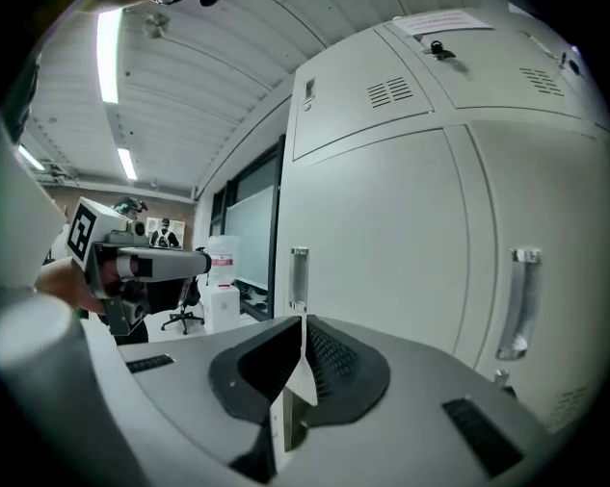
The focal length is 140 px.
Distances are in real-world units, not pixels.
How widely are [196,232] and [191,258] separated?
4.071 m

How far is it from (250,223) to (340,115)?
1913 millimetres

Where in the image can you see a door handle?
(299,279)

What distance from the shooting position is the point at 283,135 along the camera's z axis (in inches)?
57.31

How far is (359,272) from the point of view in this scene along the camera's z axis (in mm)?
168

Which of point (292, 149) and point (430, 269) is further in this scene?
point (292, 149)

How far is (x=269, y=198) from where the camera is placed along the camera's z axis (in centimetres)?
166.5

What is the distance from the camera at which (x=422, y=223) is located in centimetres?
12.6

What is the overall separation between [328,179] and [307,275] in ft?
0.499

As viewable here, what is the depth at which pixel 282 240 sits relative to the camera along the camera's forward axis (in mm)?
270

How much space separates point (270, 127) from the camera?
1347 mm

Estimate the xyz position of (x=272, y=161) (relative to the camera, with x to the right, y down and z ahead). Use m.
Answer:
(-0.453, -1.147, 1.840)

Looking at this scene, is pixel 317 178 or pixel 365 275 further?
pixel 317 178

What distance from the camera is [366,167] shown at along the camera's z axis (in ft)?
0.560

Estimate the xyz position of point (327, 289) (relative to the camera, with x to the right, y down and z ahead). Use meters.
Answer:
(0.031, 0.064, 0.196)

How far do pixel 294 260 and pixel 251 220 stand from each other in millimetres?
1860

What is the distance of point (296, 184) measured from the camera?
25.8 cm

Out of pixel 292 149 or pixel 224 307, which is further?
pixel 224 307
